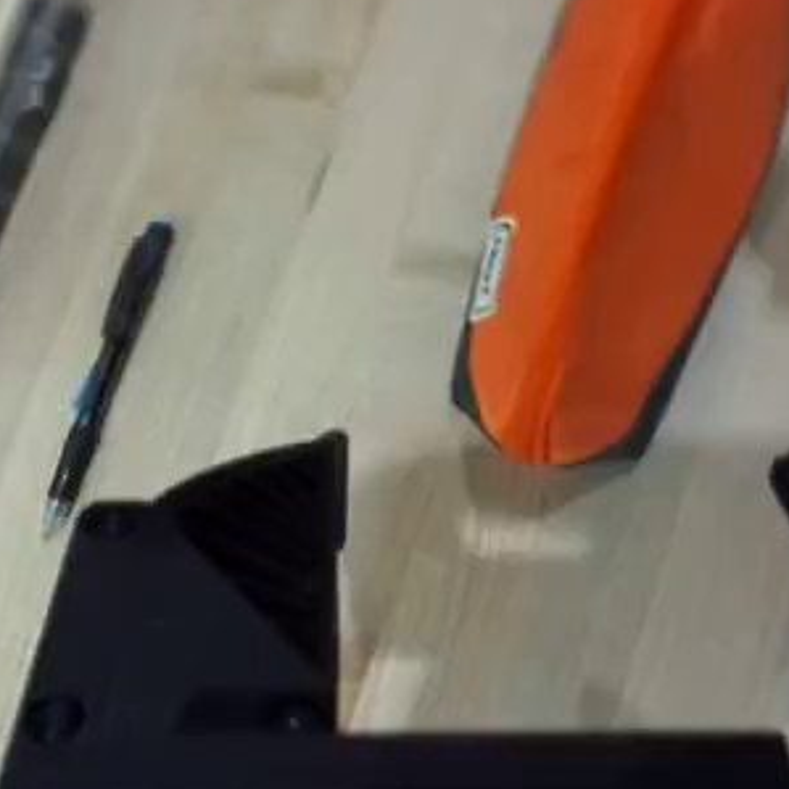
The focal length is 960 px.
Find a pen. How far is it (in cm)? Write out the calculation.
Location: (112, 368)
Opposite edges: (45, 528), (161, 219)
Apparent span = sqrt((161 - 45)^2 + (528 - 219)^2) = 330 px
Real span: about 14.2 cm
Depth = focal length * real span / apparent span = 960 * 14.2 / 330 = 41.3 cm
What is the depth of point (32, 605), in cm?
41.3
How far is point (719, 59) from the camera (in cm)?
30.7
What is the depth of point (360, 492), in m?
0.388
